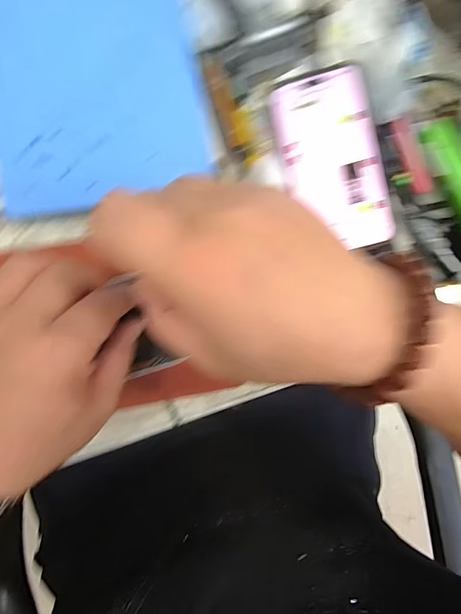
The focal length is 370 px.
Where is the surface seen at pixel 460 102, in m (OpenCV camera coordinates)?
(0.228, -0.202, 0.372)

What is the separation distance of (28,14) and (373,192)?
32.2 cm

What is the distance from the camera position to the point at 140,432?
1.032 feet

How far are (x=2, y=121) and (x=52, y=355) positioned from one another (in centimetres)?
22.3

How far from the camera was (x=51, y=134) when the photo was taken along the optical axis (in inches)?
12.18

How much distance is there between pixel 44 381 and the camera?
19.1 centimetres

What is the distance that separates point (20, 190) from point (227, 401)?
24.1 cm

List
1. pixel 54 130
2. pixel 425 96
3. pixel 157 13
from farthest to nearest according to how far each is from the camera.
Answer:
pixel 425 96 > pixel 157 13 > pixel 54 130

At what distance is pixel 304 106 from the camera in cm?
33.8

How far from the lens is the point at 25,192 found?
30.4 cm

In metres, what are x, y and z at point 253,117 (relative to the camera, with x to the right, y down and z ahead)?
(0.022, -0.173, 0.350)

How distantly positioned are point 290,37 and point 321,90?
53 millimetres

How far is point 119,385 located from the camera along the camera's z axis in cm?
24.5

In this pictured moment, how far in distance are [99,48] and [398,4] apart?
27.9 cm

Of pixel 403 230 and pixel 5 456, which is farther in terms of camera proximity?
pixel 403 230

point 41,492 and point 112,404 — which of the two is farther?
point 41,492

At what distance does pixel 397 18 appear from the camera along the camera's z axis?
0.35 metres

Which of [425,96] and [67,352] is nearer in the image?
[67,352]

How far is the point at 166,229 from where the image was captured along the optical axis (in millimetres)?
146

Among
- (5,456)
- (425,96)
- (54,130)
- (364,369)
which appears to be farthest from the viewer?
(425,96)

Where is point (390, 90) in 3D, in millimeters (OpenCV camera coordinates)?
(149, -201, 353)

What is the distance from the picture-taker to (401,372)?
16.6 cm
